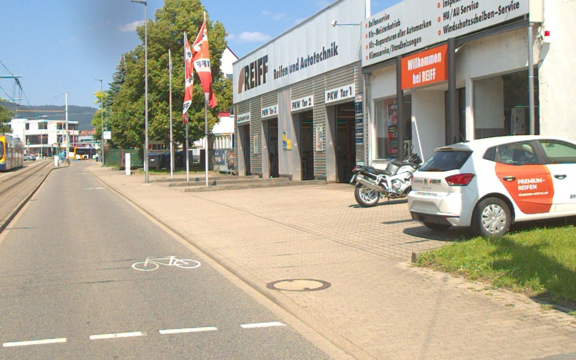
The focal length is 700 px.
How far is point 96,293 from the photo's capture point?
26.1ft

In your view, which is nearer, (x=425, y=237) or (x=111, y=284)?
(x=111, y=284)

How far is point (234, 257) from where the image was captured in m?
10.2

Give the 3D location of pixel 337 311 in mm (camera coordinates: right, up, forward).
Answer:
(473, -1212, 6837)

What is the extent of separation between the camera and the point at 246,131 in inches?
1690

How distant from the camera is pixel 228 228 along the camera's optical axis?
45.6 ft

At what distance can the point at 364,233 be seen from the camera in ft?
40.5

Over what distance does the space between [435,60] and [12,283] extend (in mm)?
13879

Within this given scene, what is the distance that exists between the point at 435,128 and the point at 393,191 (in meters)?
5.46

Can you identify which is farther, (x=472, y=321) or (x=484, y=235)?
(x=484, y=235)

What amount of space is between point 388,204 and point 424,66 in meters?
5.05

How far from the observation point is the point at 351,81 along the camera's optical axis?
85.7 feet

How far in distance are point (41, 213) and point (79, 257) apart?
9.07 meters

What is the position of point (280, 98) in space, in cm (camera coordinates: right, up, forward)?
(-38, 382, 3451)

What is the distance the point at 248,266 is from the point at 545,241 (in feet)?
12.3

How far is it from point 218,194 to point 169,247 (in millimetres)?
12308

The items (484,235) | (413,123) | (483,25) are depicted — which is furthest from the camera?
(413,123)

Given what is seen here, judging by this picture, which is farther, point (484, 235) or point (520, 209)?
point (520, 209)

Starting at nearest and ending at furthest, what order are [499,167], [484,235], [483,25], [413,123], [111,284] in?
[111,284] → [484,235] → [499,167] → [483,25] → [413,123]

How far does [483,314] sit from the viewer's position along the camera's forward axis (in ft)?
21.4

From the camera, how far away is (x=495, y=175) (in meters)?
10.7

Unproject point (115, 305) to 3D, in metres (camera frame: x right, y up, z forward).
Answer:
(-1.79, -1.25, 7.21)

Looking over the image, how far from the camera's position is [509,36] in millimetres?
17082
